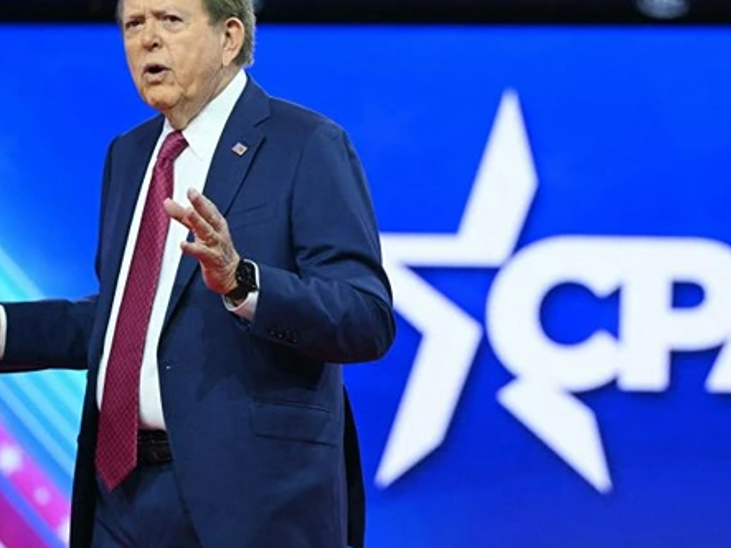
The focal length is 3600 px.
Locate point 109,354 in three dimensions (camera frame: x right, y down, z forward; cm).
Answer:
(-37, 12, 527)

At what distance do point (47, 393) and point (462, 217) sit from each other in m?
1.26

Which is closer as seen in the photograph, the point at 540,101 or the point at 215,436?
the point at 215,436

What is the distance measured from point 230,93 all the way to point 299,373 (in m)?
0.52

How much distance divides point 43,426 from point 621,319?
64.4 inches

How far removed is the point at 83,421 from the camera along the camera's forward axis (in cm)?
533

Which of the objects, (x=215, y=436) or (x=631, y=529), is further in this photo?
(x=631, y=529)

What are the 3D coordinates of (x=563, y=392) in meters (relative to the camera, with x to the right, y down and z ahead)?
(0.55, 0.33, 9.96)

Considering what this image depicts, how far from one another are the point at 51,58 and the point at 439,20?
1.12 m

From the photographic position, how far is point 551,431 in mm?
9951

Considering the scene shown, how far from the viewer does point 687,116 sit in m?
10.1

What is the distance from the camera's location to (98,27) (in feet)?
33.9

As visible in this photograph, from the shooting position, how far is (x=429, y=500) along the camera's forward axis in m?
10.00

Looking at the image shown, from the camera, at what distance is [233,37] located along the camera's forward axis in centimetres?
556

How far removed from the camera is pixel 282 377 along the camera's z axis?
521 cm

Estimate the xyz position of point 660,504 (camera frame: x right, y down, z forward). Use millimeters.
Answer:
(814, 635, 9914)

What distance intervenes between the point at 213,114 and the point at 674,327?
462 centimetres

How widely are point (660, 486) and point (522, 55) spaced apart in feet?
4.18

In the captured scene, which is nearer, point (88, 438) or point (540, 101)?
point (88, 438)

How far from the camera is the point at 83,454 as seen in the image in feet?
17.4

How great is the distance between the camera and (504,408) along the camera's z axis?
9.99 meters
